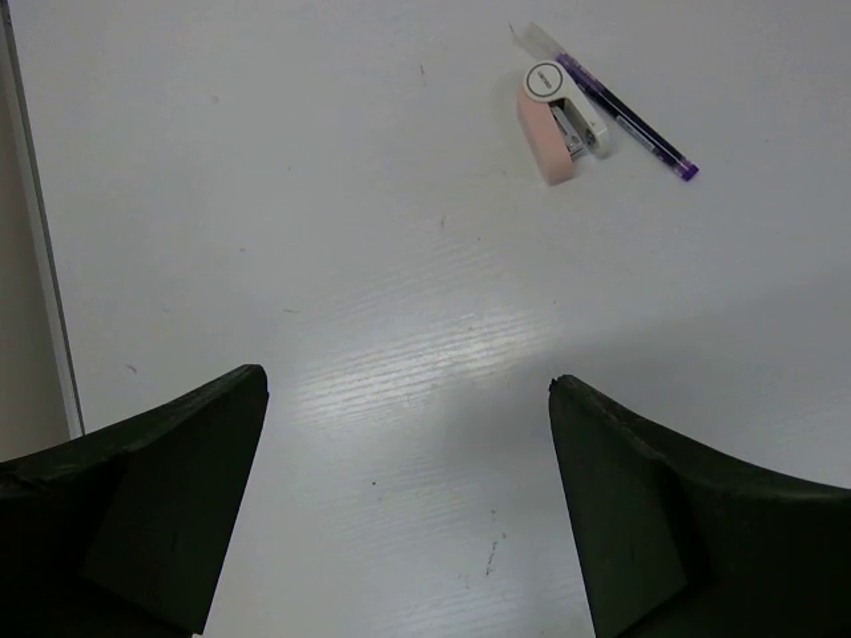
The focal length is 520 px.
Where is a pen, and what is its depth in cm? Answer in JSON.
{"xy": [533, 40], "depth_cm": 33.6}
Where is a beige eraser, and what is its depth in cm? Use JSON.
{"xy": [541, 132], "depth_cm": 30.8}
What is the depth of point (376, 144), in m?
0.349
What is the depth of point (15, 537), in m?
0.060
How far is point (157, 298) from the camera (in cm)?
37.0
